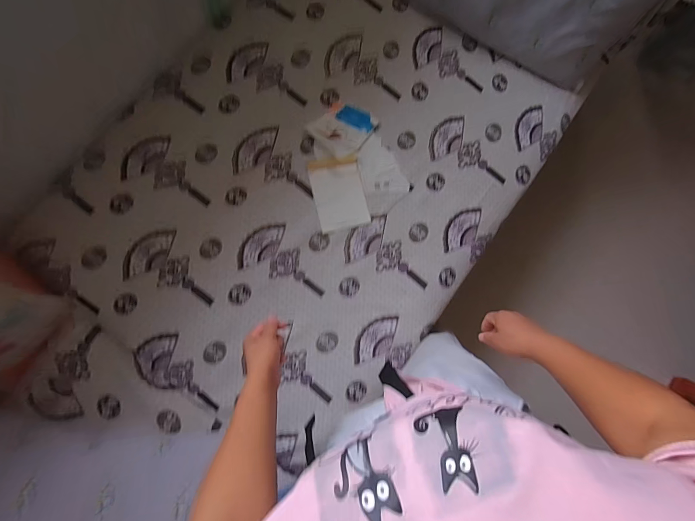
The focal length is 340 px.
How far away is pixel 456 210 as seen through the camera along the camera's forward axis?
0.87 metres

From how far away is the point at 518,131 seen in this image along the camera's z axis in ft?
3.02

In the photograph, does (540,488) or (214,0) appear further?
(214,0)

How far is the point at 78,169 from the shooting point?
0.81m

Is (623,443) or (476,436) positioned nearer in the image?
(476,436)

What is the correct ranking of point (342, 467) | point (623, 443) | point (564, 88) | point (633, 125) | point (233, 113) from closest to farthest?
point (342, 467)
point (623, 443)
point (233, 113)
point (564, 88)
point (633, 125)

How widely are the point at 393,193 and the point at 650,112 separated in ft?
4.15

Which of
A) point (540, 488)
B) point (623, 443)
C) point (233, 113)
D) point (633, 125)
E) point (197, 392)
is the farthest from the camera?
point (633, 125)

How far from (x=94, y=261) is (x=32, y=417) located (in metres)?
0.35

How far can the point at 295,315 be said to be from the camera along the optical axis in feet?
2.65

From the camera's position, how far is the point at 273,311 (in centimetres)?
80.3

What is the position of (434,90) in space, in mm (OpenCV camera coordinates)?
(237, -462, 922)

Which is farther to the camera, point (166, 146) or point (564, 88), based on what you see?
point (564, 88)

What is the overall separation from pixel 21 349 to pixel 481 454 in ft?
3.06

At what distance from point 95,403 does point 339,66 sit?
1007mm

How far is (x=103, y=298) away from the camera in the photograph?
2.537ft

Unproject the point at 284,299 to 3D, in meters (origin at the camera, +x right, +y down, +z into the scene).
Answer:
(-0.151, 0.092, 0.809)

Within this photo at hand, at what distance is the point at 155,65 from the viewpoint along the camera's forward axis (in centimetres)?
86.1

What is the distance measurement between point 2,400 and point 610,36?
163.3 centimetres

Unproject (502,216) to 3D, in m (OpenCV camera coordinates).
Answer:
(0.409, -0.116, 0.892)

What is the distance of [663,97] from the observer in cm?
133.4

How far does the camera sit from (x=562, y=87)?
0.95 m

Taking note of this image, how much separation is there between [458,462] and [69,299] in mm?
890
